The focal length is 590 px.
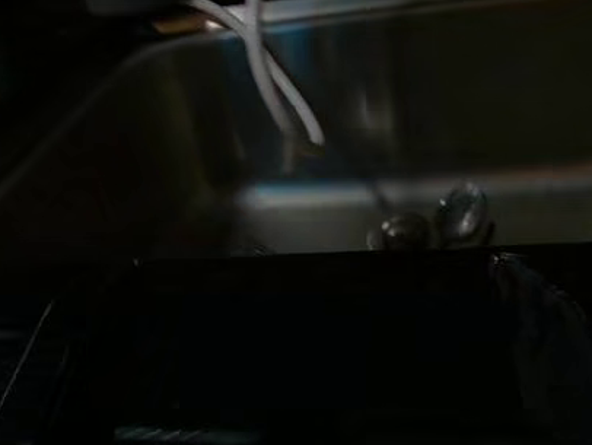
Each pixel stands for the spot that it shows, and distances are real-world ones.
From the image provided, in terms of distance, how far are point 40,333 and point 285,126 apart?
348mm

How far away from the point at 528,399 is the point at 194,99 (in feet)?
1.64

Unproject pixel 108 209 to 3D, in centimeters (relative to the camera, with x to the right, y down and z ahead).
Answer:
(-15.1, -1.1, 46.6)

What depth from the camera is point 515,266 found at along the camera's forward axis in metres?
0.10

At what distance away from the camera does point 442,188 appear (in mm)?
587

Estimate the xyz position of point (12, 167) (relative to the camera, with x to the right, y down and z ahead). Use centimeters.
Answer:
(-18.3, -3.6, 36.7)

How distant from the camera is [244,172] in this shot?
603 mm

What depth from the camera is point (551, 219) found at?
53.9cm

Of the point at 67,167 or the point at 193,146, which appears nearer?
the point at 67,167

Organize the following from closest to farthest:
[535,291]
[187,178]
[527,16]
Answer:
[535,291], [527,16], [187,178]

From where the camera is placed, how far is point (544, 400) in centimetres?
8.7

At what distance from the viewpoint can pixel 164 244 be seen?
0.55m

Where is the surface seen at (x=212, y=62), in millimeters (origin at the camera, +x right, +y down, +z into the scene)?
(-80, -153, 543)

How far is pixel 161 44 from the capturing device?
53.7 cm

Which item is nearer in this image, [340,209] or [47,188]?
[47,188]

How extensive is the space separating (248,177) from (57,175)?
23.5 centimetres

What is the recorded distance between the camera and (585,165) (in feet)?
1.80

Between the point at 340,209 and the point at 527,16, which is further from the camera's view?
the point at 340,209

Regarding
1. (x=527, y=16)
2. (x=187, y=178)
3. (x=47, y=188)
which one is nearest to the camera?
(x=47, y=188)

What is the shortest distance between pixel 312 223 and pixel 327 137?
0.287 feet

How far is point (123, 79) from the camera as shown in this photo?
19.78 inches

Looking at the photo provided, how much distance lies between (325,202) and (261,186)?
0.226 ft

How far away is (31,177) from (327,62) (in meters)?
0.29
